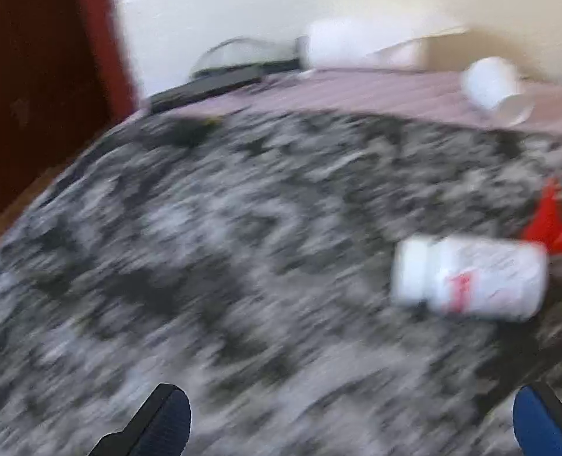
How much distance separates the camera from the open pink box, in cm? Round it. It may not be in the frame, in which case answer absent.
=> absent
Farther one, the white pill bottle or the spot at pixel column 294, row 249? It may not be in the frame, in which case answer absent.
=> the spot at pixel column 294, row 249
